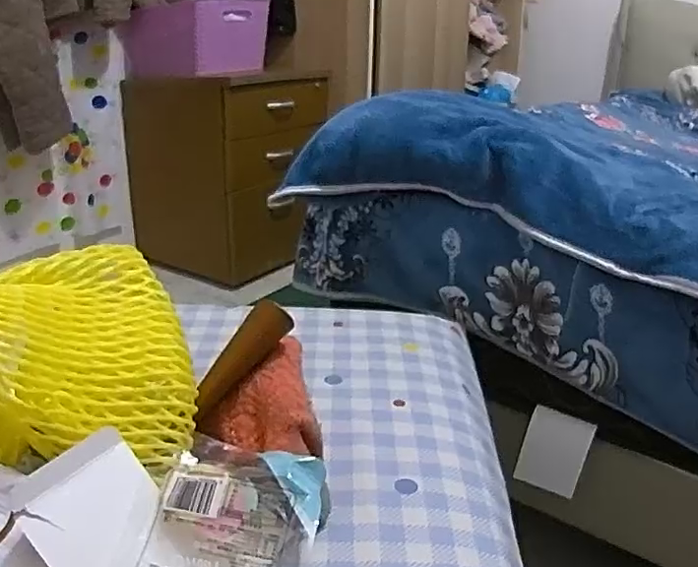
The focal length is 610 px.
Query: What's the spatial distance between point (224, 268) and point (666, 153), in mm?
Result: Roughly 1191 mm in a straight line.
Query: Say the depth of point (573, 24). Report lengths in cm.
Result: 242.4 cm, roughly.
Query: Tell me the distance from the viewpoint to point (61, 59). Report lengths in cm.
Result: I'd say 151.6 cm.
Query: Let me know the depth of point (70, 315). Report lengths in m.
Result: Maybe 0.333 m.
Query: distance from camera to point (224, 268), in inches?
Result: 67.2 in from the camera.
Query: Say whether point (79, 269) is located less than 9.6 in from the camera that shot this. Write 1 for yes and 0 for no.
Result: 0
